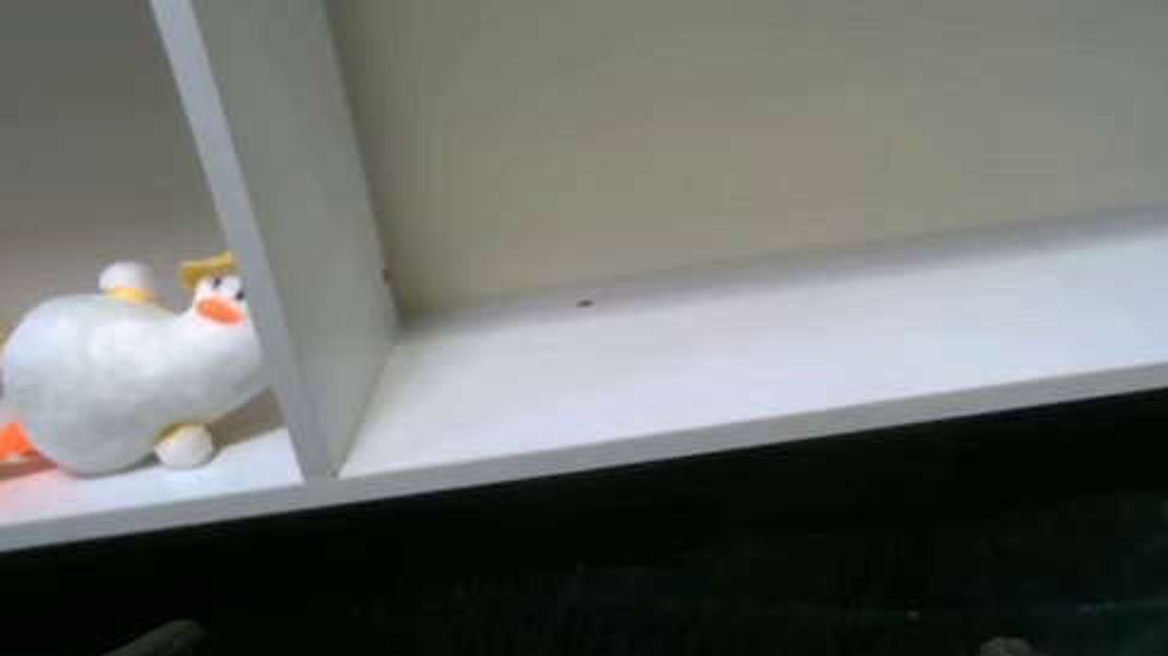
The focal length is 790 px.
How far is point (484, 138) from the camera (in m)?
0.435
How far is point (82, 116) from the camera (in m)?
0.390
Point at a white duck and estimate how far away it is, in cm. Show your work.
Pixel: (123, 371)
Edge pixels: (63, 297), (86, 471)
Span in the image = √((86 − 63)² + (471 − 297)²) = 176 px
True span ≈ 7.3 cm
Distance = focal length × true span ÷ span in the image = 790 × 7.3 ÷ 176 = 32.8 cm
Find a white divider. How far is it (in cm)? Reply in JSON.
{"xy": [241, 10], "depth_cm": 28.5}
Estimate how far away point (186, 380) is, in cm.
31.9
